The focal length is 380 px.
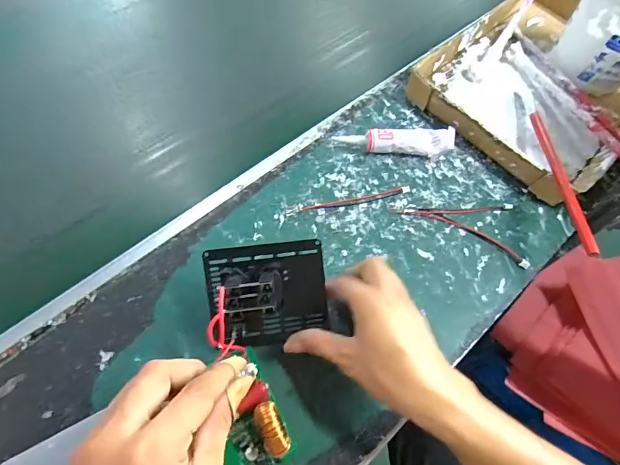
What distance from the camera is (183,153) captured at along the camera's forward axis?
45.68 inches

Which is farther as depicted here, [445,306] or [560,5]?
[560,5]

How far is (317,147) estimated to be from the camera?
1.466 feet

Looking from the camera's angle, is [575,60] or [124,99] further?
[124,99]

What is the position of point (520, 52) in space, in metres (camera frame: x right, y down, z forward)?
(0.285, -0.243, 0.502)

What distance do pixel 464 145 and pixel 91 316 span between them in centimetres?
43.3

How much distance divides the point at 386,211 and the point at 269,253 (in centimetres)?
14.7

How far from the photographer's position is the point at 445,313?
35.8 cm

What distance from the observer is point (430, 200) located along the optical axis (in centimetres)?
41.5

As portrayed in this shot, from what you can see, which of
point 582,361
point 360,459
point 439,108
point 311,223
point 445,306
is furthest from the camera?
point 582,361

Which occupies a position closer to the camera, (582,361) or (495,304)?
(495,304)

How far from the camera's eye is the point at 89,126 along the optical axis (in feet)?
3.314

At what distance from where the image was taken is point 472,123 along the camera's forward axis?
431mm

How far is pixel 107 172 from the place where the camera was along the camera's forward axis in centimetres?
107.9

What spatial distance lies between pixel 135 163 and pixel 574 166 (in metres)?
1.039

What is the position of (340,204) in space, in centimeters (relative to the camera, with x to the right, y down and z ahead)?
(3.4, -3.0, 41.1)

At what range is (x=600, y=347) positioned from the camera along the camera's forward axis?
2.556 ft

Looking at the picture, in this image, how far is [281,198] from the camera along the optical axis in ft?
1.357

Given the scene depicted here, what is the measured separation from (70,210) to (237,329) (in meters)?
0.929

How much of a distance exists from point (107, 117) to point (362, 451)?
103.4 centimetres

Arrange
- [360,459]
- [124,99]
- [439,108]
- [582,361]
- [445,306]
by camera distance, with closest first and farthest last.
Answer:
1. [360,459]
2. [445,306]
3. [439,108]
4. [582,361]
5. [124,99]

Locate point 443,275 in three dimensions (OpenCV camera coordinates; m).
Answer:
(0.135, 0.043, 0.377)

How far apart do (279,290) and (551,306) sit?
78.4 centimetres
